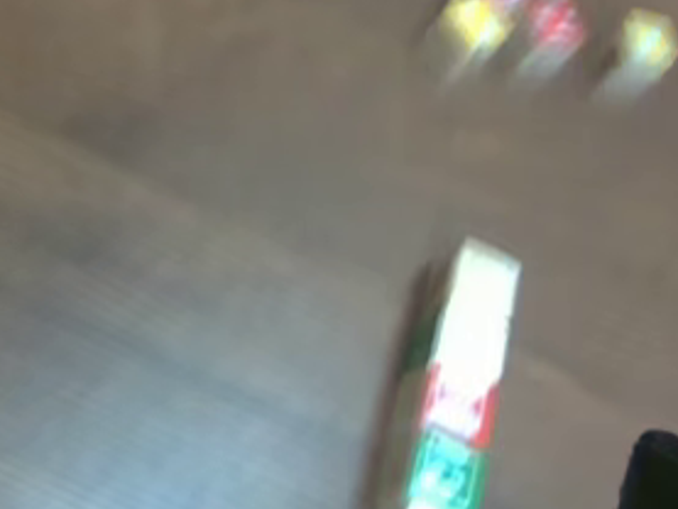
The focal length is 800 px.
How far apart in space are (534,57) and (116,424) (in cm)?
32.4

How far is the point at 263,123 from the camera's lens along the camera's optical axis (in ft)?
1.298

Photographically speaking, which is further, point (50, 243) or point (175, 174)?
point (175, 174)

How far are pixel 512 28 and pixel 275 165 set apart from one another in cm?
18.3

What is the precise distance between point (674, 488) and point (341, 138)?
1.102 feet

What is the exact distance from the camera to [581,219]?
464 mm

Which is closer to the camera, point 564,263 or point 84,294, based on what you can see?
point 84,294

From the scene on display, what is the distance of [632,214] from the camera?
0.483 metres

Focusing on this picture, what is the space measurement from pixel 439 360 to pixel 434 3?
0.788ft

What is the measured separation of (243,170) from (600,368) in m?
0.202

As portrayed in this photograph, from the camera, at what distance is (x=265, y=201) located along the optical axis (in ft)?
1.238

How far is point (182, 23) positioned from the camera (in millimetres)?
399

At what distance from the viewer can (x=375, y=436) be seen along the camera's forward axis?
0.355 m

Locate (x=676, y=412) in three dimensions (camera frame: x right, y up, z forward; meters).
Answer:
(0.164, -0.077, 0.436)

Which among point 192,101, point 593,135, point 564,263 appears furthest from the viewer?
point 593,135

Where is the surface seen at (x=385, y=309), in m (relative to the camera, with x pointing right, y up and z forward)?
(0.019, -0.025, 0.383)

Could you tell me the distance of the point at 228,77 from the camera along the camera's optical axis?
398mm

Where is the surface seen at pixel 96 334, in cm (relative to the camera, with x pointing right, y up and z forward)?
(-9.9, -3.3, 31.7)

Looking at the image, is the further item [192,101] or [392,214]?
[392,214]

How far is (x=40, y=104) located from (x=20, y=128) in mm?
17

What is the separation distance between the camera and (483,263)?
383 mm

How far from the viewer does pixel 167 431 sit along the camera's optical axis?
1.033ft

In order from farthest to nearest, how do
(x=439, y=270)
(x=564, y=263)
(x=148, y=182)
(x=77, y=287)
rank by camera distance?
(x=564, y=263)
(x=439, y=270)
(x=148, y=182)
(x=77, y=287)
